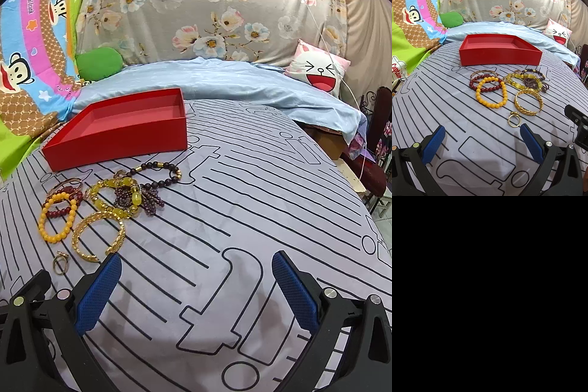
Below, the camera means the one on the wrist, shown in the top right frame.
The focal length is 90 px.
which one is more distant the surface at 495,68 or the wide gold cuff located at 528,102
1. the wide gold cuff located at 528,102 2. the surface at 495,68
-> 2
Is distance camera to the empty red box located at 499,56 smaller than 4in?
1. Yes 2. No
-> 2
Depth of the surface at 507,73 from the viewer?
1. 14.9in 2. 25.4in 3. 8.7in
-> 3
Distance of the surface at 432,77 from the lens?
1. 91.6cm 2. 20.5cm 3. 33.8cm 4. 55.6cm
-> 2
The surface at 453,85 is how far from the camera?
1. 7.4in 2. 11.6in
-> 1
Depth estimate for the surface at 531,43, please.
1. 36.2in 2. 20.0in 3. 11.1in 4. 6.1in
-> 2
